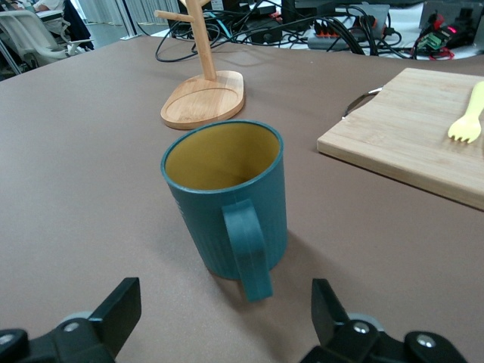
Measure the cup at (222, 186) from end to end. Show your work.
Actual size ≈ 12.0 cm
Opposite edges: (220, 122), (227, 279)
Apparent size = √((227 - 220)² + (279 - 122)²) = 157 px
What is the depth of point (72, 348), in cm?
9.5
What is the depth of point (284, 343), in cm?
18.6
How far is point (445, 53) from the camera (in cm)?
51.6
